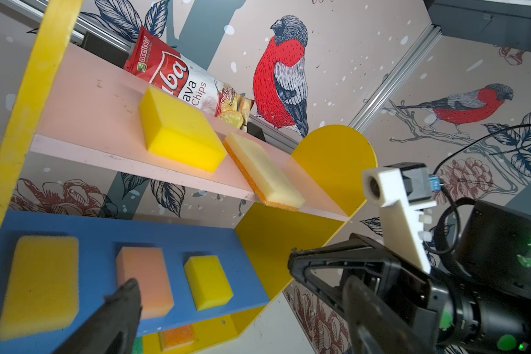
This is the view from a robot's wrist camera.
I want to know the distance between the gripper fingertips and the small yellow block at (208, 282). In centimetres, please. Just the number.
38.8
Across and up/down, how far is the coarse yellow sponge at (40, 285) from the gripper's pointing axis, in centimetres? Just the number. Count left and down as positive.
+24.3, +17.3
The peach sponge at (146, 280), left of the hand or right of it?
left
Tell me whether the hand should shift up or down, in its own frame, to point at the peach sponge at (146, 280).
down
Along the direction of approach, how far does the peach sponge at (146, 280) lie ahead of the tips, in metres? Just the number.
0.184
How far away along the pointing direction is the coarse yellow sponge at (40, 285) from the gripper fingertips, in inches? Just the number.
5.0
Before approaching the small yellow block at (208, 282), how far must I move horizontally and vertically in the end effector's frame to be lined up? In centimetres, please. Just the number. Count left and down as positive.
+5.6, +30.8
